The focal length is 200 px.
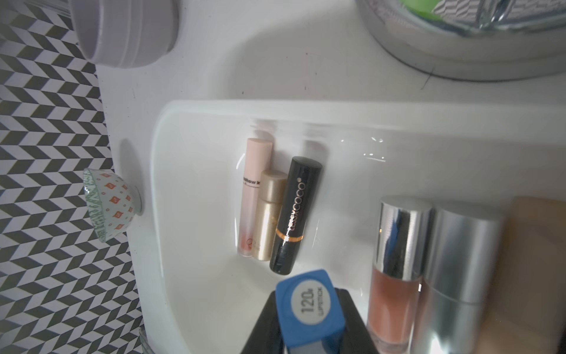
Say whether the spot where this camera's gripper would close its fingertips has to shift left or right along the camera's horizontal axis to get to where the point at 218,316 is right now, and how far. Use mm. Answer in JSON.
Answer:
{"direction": "left", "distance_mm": 71}

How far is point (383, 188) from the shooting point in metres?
0.112

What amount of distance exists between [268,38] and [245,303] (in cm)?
20.5

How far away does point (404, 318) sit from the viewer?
3.94 inches

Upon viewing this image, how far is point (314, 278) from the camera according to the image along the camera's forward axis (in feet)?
0.236

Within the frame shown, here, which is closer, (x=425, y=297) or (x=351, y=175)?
(x=425, y=297)

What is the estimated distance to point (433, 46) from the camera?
0.084 m

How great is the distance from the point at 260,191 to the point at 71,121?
0.531 meters

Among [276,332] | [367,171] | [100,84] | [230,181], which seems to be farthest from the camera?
[100,84]

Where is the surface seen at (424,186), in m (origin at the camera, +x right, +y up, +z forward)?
(0.065, -0.001, 0.101)

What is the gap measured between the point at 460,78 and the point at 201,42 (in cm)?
21.2

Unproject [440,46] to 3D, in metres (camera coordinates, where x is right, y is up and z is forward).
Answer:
(0.060, 0.054, 0.083)

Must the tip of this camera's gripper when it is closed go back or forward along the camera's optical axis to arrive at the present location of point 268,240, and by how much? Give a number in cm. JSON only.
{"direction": "forward", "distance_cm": 5.6}

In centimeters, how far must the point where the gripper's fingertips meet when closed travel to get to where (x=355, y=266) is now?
4.7

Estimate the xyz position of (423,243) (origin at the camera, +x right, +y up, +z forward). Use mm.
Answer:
(59, -25, 93)

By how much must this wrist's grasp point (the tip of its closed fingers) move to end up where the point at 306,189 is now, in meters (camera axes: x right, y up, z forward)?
(0.001, 0.048, 0.029)

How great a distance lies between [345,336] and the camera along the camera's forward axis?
6.4 centimetres

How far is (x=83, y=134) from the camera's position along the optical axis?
424 millimetres

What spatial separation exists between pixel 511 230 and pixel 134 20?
0.280 meters

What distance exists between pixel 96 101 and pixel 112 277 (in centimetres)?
38.1

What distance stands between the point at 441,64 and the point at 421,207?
60 millimetres

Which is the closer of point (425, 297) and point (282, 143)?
point (425, 297)

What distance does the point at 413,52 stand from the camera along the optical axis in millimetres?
94

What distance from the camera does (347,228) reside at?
128 mm

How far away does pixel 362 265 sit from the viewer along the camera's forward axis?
0.412 ft

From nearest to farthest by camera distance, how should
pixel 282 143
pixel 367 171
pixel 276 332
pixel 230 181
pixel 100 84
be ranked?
pixel 276 332, pixel 367 171, pixel 282 143, pixel 230 181, pixel 100 84

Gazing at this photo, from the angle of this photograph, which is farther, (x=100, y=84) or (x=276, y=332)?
(x=100, y=84)
